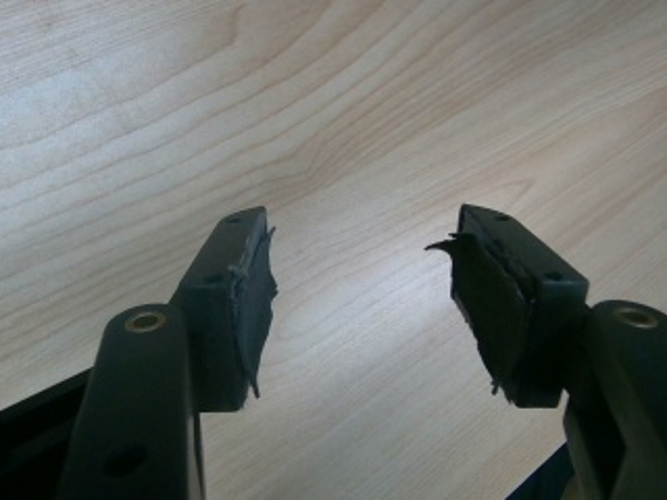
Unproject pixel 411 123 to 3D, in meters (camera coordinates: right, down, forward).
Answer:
(0.037, -0.060, 0.216)

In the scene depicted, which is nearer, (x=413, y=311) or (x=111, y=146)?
(x=111, y=146)

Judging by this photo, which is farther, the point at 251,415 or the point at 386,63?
the point at 386,63

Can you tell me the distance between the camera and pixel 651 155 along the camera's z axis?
0.268 m

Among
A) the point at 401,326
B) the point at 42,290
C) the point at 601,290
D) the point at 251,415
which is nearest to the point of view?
the point at 42,290

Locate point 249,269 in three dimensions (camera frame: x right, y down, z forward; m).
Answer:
(-0.017, 0.004, 0.091)

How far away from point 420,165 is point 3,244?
173mm

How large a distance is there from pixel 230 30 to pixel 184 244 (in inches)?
3.66

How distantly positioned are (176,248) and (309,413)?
3.45 inches

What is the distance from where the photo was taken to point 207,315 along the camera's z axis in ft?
0.261

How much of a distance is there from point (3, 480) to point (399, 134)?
0.625ft

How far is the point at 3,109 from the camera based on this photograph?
16.2 cm

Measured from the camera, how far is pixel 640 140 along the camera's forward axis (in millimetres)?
266

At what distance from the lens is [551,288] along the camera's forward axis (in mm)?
76

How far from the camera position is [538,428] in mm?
230

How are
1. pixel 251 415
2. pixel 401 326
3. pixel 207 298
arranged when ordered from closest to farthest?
pixel 207 298 → pixel 251 415 → pixel 401 326

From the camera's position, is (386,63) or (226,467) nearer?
(226,467)

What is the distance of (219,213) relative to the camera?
18.4 cm

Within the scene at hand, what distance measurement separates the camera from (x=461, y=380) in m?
0.216

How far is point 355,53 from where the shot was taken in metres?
0.208

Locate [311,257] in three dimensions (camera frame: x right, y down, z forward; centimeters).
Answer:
(-0.9, 0.3, 19.6)

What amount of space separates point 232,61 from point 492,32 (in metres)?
0.138

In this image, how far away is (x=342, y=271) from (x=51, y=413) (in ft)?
0.455
